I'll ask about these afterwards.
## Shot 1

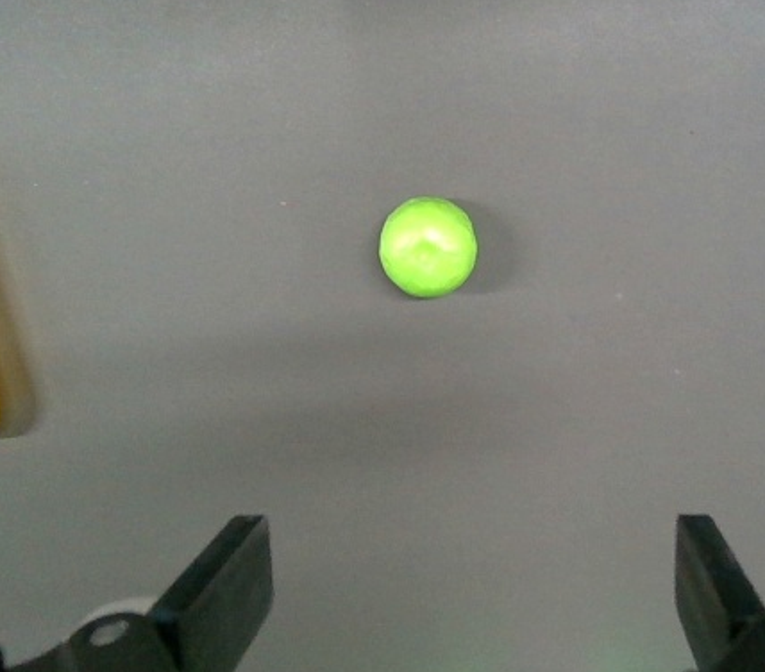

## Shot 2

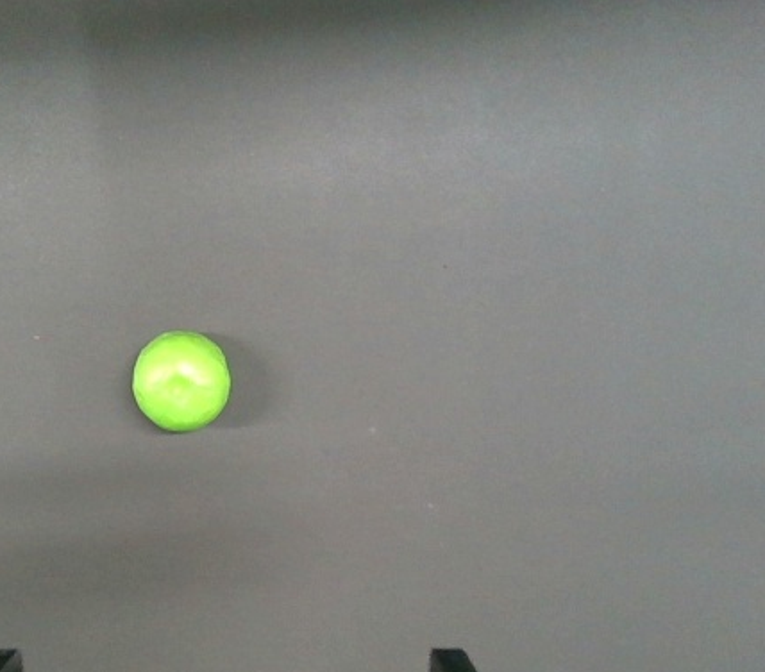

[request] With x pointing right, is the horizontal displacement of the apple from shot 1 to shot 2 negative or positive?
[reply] Negative.
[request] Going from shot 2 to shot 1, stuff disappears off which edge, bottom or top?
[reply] Top.
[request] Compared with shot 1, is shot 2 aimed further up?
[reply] Yes.
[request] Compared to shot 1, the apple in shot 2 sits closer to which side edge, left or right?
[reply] Left.
